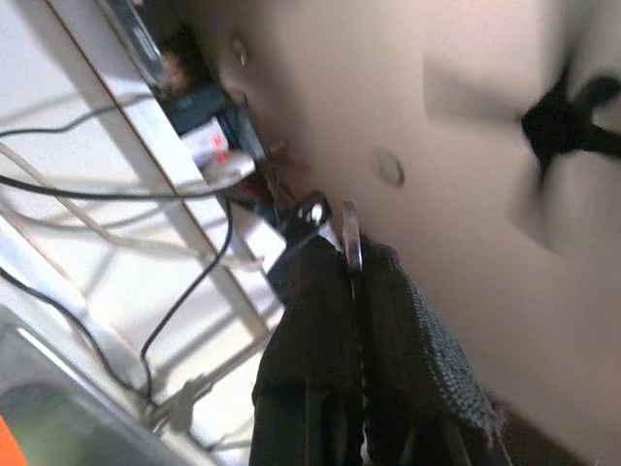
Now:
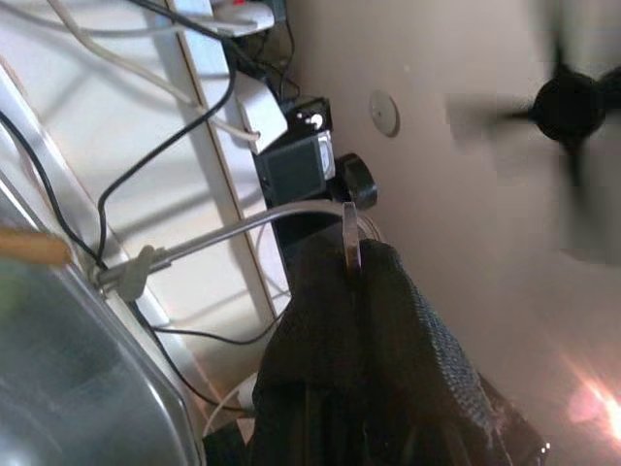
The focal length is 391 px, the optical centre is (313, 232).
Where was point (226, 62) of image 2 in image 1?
[222, 209]
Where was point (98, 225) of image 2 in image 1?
[144, 369]
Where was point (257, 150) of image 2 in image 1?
[265, 271]
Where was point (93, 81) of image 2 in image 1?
[120, 254]
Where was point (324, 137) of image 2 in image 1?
[326, 227]
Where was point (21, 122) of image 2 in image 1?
[70, 302]
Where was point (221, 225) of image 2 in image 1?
[250, 339]
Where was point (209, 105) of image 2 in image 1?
[216, 249]
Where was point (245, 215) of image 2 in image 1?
[270, 323]
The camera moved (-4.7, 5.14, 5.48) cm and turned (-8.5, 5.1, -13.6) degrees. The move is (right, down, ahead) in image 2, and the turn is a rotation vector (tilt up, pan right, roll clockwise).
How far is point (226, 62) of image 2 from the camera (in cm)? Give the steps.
In image 1: (222, 209)
Lens distortion: small
With the camera's turn undone = (222, 209) rotated by (8.5, -5.1, 13.6) degrees = (197, 123)
Parallax in y = 123 - 62 = 61 px
Pixels from centre = 123 - 232 = -109 px
Depth = (focal length * move down - pixels from centre * move ahead) / parallax = (391 * 5.14 - (-109) * 5.48) / 61 = (2009.74 - (-597.32)) / 61 = 2607.06 / 61 = 42.7 cm
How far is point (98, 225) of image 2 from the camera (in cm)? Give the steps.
In image 1: (144, 369)
Lens distortion: small
With the camera's turn undone = (144, 369) rotated by (8.5, -5.1, 13.6) degrees = (86, 264)
Parallax in y = 264 - 225 = 39 px
Pixels from centre = 264 - 232 = 32 px
Depth = (focal length * move down - pixels from centre * move ahead) / parallax = (391 * 5.14 - 32 * 5.48) / 39 = (2009.74 - 175.36) / 39 = 1834.38 / 39 = 47.0 cm
